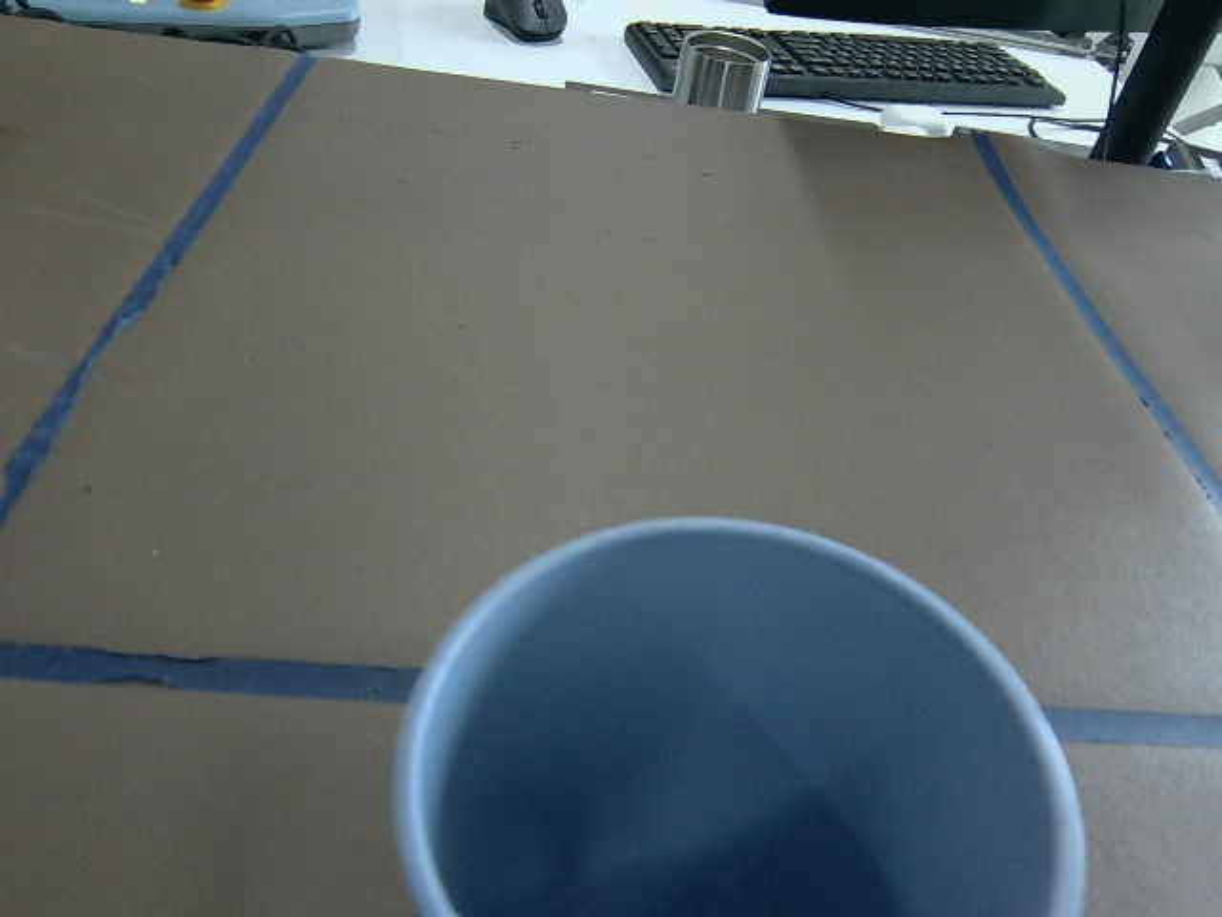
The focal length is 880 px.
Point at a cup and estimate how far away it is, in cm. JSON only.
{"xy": [707, 717], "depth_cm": 16.6}
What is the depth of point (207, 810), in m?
0.195
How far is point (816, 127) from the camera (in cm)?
52.7
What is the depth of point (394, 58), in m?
0.776
